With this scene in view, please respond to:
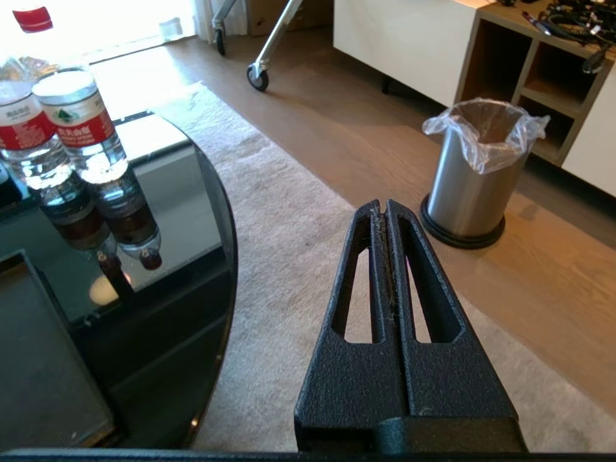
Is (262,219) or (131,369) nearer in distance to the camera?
(131,369)

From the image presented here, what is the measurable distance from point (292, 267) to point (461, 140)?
48.9 centimetres

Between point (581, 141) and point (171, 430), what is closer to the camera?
point (171, 430)

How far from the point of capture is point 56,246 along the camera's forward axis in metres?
0.49

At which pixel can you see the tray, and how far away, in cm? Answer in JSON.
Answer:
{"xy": [0, 359], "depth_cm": 40.3}

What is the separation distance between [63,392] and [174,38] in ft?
6.33

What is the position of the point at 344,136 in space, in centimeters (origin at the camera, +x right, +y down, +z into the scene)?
(12.4, -31.7, 142.0)

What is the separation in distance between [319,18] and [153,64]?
842 millimetres

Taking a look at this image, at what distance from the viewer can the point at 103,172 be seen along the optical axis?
22.12 inches

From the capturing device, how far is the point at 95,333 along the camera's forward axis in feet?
1.37

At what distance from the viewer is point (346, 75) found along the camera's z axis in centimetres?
171.4

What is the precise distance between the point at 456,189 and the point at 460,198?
0.03 meters

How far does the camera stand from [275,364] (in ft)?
2.85

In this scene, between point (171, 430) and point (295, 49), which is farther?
point (295, 49)

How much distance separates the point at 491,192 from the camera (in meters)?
0.95

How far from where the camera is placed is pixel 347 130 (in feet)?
4.76

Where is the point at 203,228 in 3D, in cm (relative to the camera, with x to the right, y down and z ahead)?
(-12.0, -0.2, 49.9)

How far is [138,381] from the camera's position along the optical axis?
0.38 m
